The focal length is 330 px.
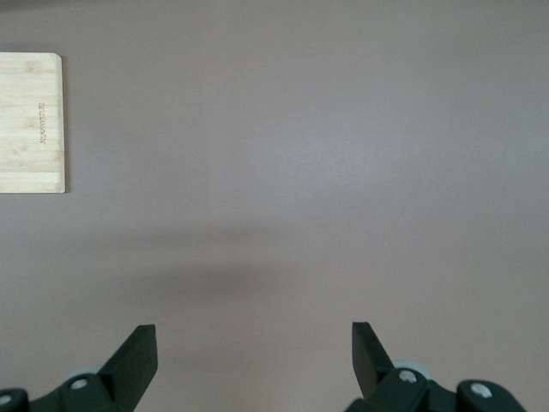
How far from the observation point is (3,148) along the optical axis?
0.572 meters

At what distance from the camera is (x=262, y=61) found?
0.577m

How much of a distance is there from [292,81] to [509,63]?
380 millimetres

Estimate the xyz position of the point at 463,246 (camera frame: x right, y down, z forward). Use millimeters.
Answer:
(336, 71, 593)

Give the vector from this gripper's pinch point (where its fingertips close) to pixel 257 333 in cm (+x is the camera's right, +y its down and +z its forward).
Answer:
(-2.4, 17.0, 44.0)

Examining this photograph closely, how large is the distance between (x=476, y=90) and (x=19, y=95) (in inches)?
31.30

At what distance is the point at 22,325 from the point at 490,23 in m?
0.995

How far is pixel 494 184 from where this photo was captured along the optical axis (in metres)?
0.586

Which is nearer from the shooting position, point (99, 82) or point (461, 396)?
point (461, 396)

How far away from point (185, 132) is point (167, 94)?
0.073 metres

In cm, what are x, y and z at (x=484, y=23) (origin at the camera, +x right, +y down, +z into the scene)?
(36.0, -31.9, 57.0)

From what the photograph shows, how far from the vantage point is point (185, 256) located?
1.957 feet

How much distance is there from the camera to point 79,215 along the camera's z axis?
593 mm

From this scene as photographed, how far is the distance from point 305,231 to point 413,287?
0.219m

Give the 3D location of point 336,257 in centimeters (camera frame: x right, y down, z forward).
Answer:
(10.7, 8.9, 59.5)

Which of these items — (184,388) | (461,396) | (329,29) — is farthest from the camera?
(184,388)

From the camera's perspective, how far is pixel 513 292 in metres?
0.596

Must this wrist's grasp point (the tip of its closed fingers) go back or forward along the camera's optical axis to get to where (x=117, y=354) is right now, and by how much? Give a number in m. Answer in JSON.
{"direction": "back", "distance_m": 0.043}

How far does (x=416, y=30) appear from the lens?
572 millimetres

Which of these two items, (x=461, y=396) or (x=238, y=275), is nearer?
(x=461, y=396)

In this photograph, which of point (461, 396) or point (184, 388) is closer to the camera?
point (461, 396)

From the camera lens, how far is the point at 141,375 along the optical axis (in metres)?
0.134

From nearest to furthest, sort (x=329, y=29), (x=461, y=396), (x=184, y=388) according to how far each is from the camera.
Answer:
(x=461, y=396) → (x=329, y=29) → (x=184, y=388)

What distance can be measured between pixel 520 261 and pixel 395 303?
238 mm

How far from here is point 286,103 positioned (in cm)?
58.1

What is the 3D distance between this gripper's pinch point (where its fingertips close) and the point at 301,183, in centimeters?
44.0

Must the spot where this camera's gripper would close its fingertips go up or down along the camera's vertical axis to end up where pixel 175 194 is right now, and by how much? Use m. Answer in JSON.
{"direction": "up", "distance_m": 0.083}
